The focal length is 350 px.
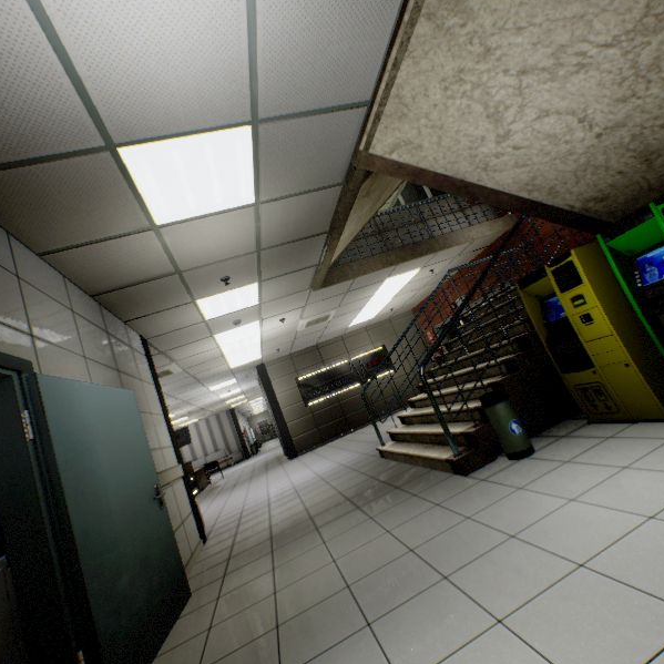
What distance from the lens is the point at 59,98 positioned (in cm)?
198

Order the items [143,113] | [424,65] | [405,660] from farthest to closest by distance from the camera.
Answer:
1. [424,65]
2. [143,113]
3. [405,660]

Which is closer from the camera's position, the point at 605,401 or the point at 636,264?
the point at 636,264

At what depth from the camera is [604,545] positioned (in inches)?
70.2

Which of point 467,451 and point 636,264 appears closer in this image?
point 636,264

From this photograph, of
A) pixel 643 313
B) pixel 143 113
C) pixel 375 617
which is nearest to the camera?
pixel 375 617

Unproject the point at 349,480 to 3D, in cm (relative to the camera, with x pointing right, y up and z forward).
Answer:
(26, -224, 538)

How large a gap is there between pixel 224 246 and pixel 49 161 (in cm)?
191

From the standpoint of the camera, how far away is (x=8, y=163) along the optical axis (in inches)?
88.0

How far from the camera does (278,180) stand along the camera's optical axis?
3.39 meters

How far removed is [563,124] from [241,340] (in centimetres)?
706

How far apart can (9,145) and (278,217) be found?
2.32 metres

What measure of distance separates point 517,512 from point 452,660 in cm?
124

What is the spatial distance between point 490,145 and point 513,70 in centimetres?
65

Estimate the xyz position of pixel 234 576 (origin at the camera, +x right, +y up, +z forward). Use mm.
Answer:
(-936, -2345, 3411)

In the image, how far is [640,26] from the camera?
6.95 ft

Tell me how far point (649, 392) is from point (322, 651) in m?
3.09

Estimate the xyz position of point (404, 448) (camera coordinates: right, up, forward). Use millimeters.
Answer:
(1040, -1684, 5148)

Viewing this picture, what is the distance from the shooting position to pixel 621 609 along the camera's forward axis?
1.40 metres

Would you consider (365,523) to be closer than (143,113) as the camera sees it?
No

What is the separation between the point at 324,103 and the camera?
274cm

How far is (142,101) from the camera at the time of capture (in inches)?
85.8

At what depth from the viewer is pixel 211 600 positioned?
10.2 feet
